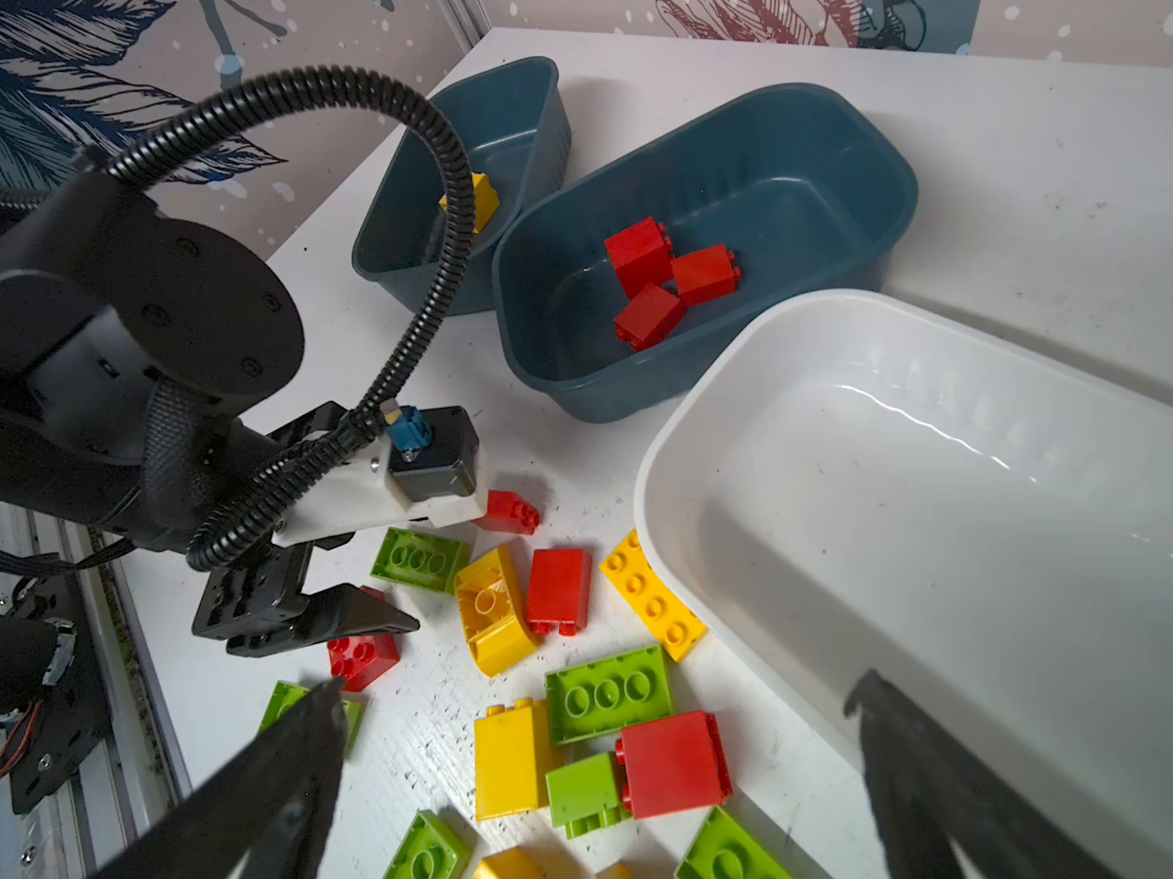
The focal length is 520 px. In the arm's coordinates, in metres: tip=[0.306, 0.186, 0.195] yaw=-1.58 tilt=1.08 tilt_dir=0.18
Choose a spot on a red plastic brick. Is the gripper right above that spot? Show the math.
Red plastic brick: at (670, 753)
Where the gripper would land: (734, 744)
Error right in the image ≈ -0.023 m
Error up in the image ≈ -0.003 m
Image right, in the arm's axes = (cos(yaw), sin(yaw)) = (cos(-1.58), sin(-1.58)) = (-0.009, -1.000)
Image up, in the arm's axes = (-sin(yaw), cos(yaw)) = (1.000, -0.009)
Move = error right * image right + error up * image up = -0.023 * (-0.009, -1.000) + (-0.003) * (1.000, -0.009) = (-0.003, 0.023) m
Target = tip + move = (0.306, 0.186) + (-0.003, 0.023) = (0.303, 0.209) m
Distance to move = sqrt((-0.003)^2 + 0.023^2) = 0.023 m
Lined up (within 0.02 m)? 0.023 >= 0.02, so no
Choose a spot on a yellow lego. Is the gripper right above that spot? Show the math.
Yellow lego: at (675, 625)
Where the gripper would land: (734, 744)
Error right in the image ≈ -0.020 m
Error up in the image ≈ 0.048 m
Image right, in the arm's axes = (cos(yaw), sin(yaw)) = (cos(-1.58), sin(-1.58)) = (-0.009, -1.000)
Image up, in the arm's axes = (-sin(yaw), cos(yaw)) = (1.000, -0.009)
Move = error right * image right + error up * image up = -0.020 * (-0.009, -1.000) + 0.048 * (1.000, -0.009) = (0.048, 0.020) m
Target = tip + move = (0.306, 0.186) + (0.048, 0.020) = (0.354, 0.206) m
Distance to move = sqrt(0.048^2 + 0.020^2) = 0.052 m
Lined up (within 0.02 m)? 0.052 >= 0.02, so no
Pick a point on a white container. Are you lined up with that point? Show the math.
White container: at (920, 507)
Where the gripper would land: (734, 744)
Error right in the image ≈ 0.105 m
Error up in the image ≈ 0.091 m
Image right, in the arm's axes = (cos(yaw), sin(yaw)) = (cos(-1.58), sin(-1.58)) = (-0.009, -1.000)
Image up, in the arm's axes = (-sin(yaw), cos(yaw)) = (1.000, -0.009)
Move = error right * image right + error up * image up = 0.105 * (-0.009, -1.000) + 0.091 * (1.000, -0.009) = (0.090, -0.106) m
Target = tip + move = (0.306, 0.186) + (0.090, -0.106) = (0.396, 0.080) m
Distance to move = sqrt(0.090^2 + (-0.106)^2) = 0.139 m
Lined up (within 0.02 m)? 0.139 >= 0.02, so no
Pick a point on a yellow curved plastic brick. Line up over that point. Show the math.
Yellow curved plastic brick: at (486, 586)
Where the gripper would land: (734, 744)
Error right in the image ≈ -0.131 m
Error up in the image ≈ 0.077 m
Image right, in the arm's axes = (cos(yaw), sin(yaw)) = (cos(-1.58), sin(-1.58)) = (-0.009, -1.000)
Image up, in the arm's axes = (-sin(yaw), cos(yaw)) = (1.000, -0.009)
Move = error right * image right + error up * image up = -0.131 * (-0.009, -1.000) + 0.077 * (1.000, -0.009) = (0.078, 0.130) m
Target = tip + move = (0.306, 0.186) + (0.078, 0.130) = (0.384, 0.316) m
Distance to move = sqrt(0.078^2 + 0.130^2) = 0.152 m
Lined up before moving (within 0.02 m)? 0.152 >= 0.02, so no
